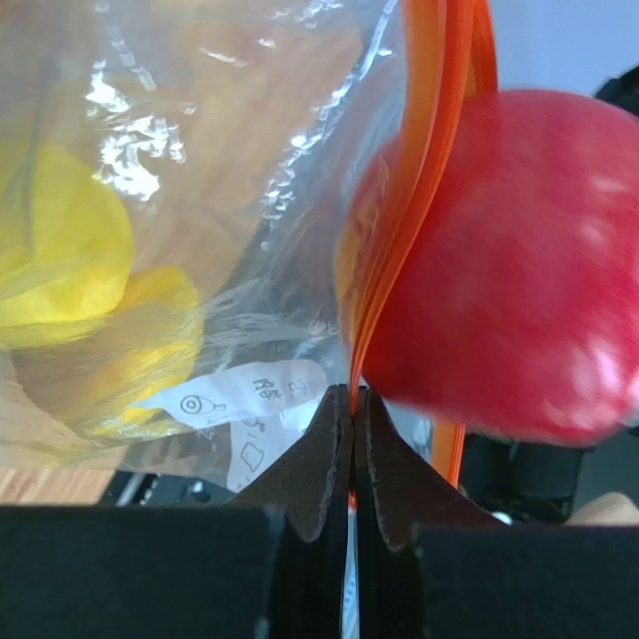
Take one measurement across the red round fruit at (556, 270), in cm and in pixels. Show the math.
Physical span ≈ 7.8 cm
Edge pixels: (492, 434), (619, 109)
Span in pixels = √((619 - 492)² + (434 - 109)²) = 349 px
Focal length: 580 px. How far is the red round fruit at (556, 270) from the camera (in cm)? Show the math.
Depth = focal length × physical span / span in pixels = 580 × 7.8 / 349 = 13.0 cm
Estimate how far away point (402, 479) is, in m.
0.09
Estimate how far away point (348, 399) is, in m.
0.13
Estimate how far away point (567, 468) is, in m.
3.13
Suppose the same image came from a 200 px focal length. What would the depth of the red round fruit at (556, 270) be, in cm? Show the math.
Depth = focal length × physical span / span in pixels = 200 × 7.8 / 349 = 4.5 cm
